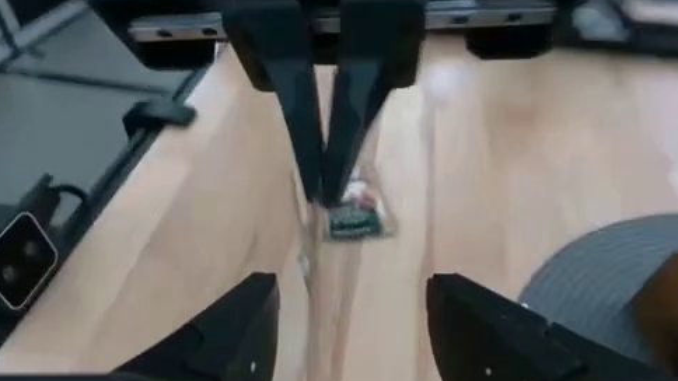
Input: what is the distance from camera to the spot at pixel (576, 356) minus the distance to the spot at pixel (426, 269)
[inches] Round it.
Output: roughly -9 in
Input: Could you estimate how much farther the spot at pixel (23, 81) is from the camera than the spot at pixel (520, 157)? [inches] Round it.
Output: roughly 59 in
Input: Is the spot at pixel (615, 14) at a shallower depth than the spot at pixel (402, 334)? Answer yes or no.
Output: no
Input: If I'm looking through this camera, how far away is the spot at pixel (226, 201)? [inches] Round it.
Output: roughly 13 in
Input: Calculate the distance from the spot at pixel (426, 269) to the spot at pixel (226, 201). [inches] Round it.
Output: roughly 6 in
